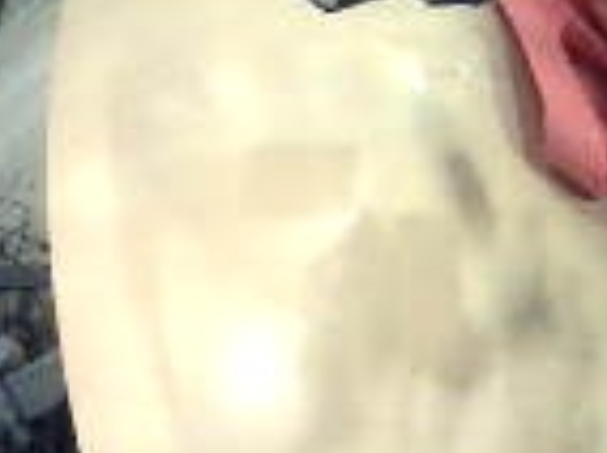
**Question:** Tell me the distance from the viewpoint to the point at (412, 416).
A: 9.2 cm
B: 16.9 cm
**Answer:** B

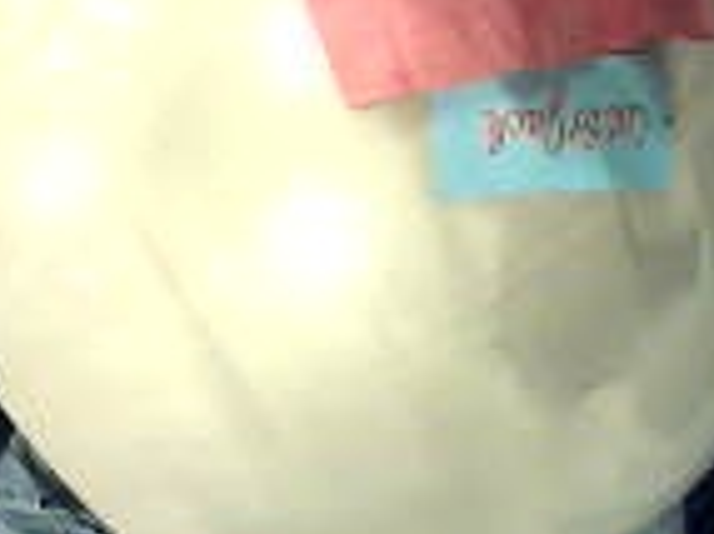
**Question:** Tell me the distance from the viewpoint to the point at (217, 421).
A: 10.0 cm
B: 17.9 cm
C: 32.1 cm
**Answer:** B

